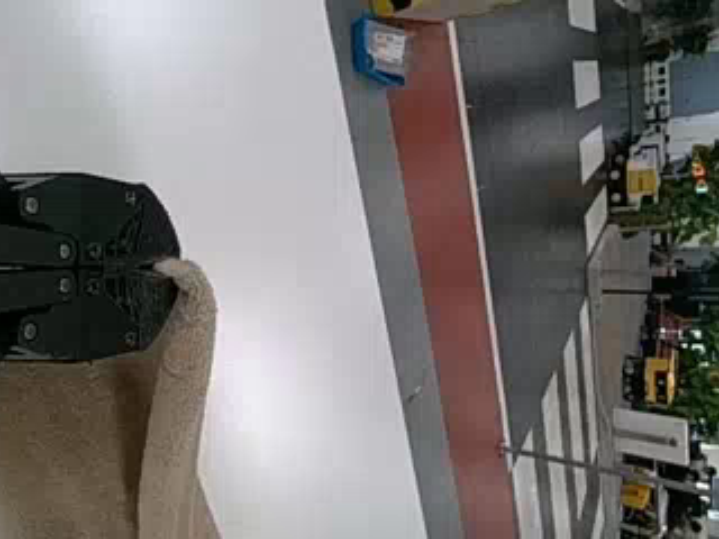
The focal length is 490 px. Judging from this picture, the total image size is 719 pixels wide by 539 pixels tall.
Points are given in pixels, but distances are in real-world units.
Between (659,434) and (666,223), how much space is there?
10.727ft

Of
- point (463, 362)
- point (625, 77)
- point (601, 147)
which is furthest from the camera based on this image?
point (625, 77)

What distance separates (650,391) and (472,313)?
22.240 ft

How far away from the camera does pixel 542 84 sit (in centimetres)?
458.2

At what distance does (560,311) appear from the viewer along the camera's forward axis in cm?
514.1

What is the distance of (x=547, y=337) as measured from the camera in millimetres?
4647

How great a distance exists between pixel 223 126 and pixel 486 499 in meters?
3.388

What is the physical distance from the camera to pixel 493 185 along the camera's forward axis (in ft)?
11.160

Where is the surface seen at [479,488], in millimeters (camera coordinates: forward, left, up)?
(3119, -763, -1397)

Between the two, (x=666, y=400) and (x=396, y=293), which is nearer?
(x=396, y=293)

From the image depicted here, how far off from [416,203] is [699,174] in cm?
801.6

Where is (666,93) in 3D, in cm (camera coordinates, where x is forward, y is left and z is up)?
(1295.2, -805.1, 464.1)

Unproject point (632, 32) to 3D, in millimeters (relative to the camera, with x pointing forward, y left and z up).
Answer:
(11388, -6321, 5502)

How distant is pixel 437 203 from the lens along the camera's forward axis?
2.630m

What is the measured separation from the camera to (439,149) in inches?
104.59

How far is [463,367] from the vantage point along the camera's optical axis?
2929mm

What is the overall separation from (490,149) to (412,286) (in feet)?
4.900

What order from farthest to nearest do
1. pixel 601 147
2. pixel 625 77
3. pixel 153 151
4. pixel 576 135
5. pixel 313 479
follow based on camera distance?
1. pixel 625 77
2. pixel 601 147
3. pixel 576 135
4. pixel 313 479
5. pixel 153 151

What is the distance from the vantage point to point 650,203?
7.982 metres

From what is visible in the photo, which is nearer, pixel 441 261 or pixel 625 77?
pixel 441 261

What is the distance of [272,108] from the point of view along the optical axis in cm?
45.6

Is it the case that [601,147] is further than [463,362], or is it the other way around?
[601,147]

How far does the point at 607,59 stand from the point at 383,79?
7.855 meters
